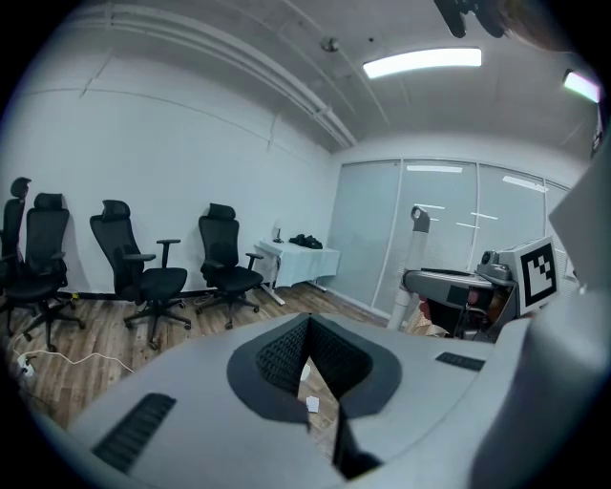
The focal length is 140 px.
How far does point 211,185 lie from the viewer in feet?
4.509

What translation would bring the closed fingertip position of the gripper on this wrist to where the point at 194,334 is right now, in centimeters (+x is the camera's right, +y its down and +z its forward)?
(-99.0, 75.2, 84.1)

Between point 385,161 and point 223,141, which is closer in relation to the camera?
point 223,141

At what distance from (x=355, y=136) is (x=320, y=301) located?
117.89 inches

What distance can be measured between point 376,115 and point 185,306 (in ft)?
13.334

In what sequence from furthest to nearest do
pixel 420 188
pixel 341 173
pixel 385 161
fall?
pixel 341 173 → pixel 385 161 → pixel 420 188

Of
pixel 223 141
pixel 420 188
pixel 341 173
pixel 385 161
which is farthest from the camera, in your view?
pixel 341 173

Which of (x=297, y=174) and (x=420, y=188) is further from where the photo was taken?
(x=297, y=174)

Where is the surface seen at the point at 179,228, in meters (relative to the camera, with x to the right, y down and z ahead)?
(-1.337, -0.151, 1.226)

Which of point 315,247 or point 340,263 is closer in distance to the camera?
point 315,247

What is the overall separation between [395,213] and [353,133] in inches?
70.09

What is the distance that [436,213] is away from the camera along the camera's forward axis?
1476mm

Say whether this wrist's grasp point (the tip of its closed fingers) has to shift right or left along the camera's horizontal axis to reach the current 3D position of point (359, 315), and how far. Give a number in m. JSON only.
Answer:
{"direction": "right", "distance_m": 0.737}

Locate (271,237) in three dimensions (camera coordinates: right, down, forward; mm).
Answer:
(-515, -85, 2103)

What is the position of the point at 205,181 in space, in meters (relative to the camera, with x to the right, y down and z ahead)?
(-1.094, -0.666, 1.319)

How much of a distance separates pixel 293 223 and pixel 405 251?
172.3 cm

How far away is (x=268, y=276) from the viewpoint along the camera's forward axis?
7.248ft

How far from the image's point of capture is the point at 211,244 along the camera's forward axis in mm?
1344

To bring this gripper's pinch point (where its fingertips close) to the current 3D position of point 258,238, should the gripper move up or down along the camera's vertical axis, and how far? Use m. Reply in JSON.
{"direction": "up", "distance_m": 0.120}

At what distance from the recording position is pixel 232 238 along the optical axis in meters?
1.594

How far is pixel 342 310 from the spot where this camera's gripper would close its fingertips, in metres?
2.091

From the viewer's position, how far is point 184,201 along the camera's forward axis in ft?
3.972

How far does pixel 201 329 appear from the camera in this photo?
1.037m

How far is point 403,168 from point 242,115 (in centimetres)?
230.1

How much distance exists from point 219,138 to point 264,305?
2.073 metres

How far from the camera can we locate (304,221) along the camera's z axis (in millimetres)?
2501

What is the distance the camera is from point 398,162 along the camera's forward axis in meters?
1.810
